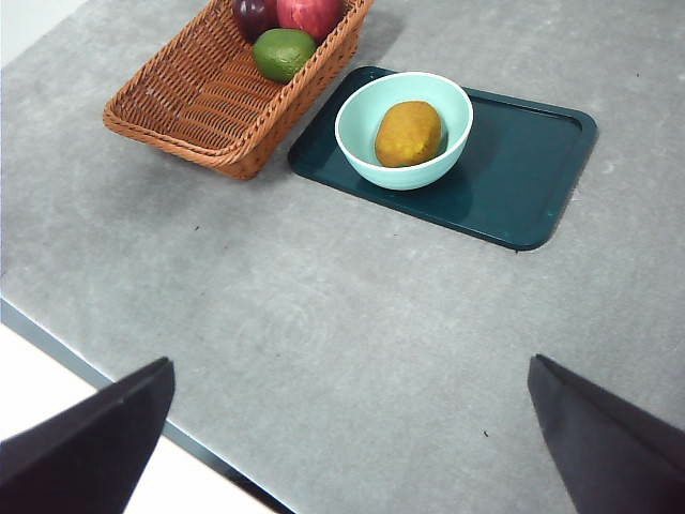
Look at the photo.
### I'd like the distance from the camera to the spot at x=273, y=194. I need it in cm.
I'd estimate 48.1 centimeters.

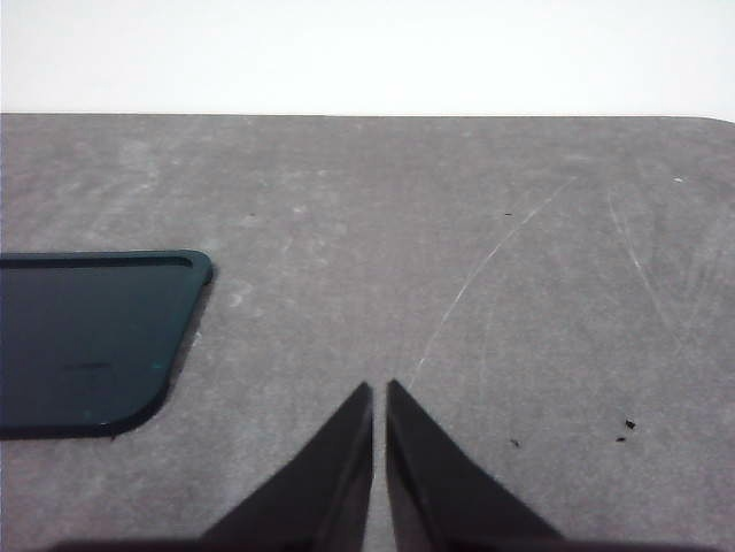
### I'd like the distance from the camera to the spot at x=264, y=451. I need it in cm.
I'd estimate 24.7 centimeters.

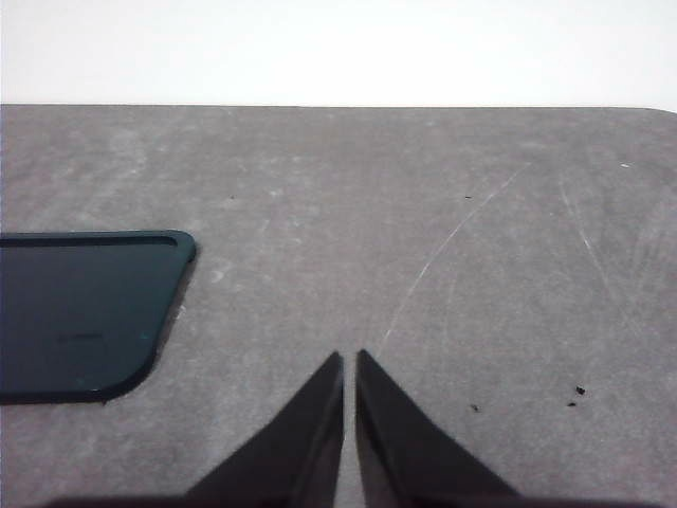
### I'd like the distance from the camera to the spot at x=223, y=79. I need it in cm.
I'd estimate 66.4 centimeters.

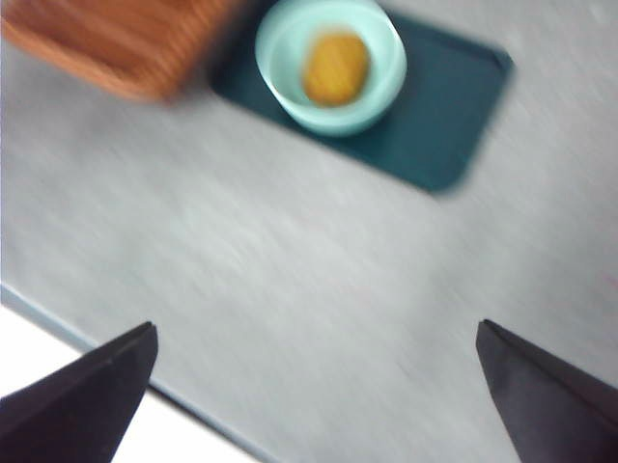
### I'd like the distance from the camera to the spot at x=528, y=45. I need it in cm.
I'd estimate 42.9 centimeters.

